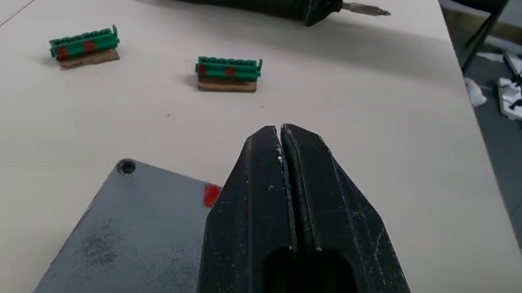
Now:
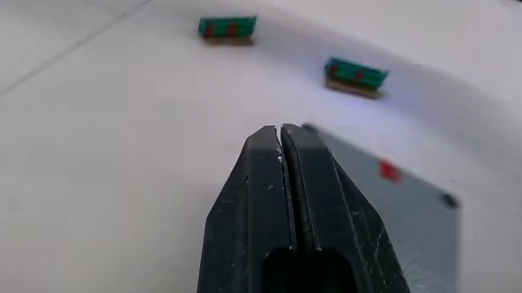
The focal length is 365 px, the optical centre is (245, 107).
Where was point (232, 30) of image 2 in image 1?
[91, 47]
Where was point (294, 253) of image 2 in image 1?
on the gripper
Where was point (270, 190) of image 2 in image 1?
on the gripper
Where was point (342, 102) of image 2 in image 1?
[215, 104]
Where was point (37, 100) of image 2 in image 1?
out of view
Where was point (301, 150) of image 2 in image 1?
on the gripper
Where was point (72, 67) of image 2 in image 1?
out of view
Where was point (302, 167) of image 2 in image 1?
on the gripper
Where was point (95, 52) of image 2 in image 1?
out of view
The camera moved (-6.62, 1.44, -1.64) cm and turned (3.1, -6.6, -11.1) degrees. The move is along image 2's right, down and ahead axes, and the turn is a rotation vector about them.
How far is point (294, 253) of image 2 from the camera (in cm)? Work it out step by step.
In image 1: it moves with the camera, so can't triangulate
Estimated depth: about 5.7 cm
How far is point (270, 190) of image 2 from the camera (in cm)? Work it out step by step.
In image 1: it moves with the camera, so can't triangulate
Estimated depth: about 6.5 cm
